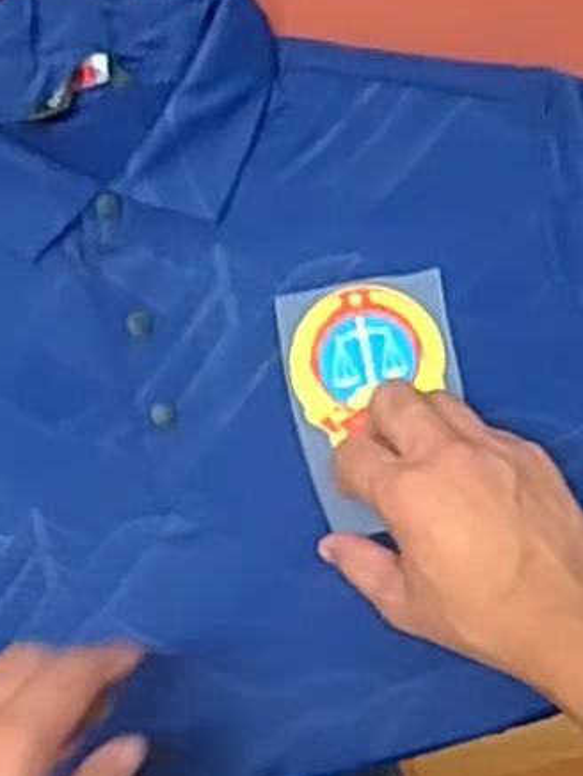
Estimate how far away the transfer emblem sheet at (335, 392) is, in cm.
61.9
